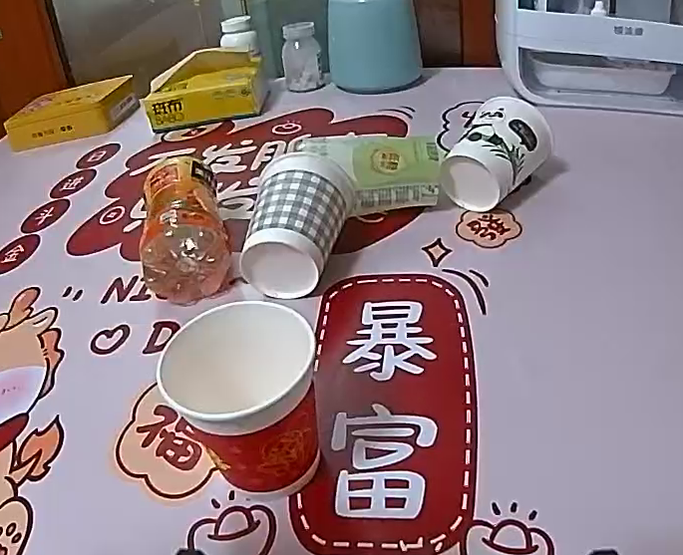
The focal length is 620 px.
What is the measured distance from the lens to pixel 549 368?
1.094ft

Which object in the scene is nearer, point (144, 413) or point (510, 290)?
point (144, 413)

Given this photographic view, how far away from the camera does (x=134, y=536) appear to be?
27.7 centimetres

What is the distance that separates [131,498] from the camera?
0.296 m

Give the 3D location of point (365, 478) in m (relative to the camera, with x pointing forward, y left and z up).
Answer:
(0.289, -0.011, -0.099)

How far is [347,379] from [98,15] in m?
0.769

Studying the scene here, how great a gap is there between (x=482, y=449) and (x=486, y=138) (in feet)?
0.835

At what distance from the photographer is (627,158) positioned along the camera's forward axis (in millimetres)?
537

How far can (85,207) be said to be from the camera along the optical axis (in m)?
0.587

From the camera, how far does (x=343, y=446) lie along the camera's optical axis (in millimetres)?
307

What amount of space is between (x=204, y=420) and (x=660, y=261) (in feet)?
1.115

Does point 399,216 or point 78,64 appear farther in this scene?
point 78,64

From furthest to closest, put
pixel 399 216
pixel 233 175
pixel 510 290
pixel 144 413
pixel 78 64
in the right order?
pixel 78 64, pixel 233 175, pixel 399 216, pixel 510 290, pixel 144 413

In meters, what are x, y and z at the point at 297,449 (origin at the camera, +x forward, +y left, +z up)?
(0.269, 0.021, -0.078)

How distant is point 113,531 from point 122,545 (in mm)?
11

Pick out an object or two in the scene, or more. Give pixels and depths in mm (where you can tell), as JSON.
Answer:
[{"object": "plastic drink bottle", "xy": [185, 230], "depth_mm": 397}, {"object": "red paper cup", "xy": [250, 400]}, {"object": "grey checked cup", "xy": [295, 220], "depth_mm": 389}, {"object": "panda-print cup", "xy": [495, 150], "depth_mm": 447}]

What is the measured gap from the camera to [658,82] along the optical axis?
60.9cm

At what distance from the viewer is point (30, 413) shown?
35.9cm
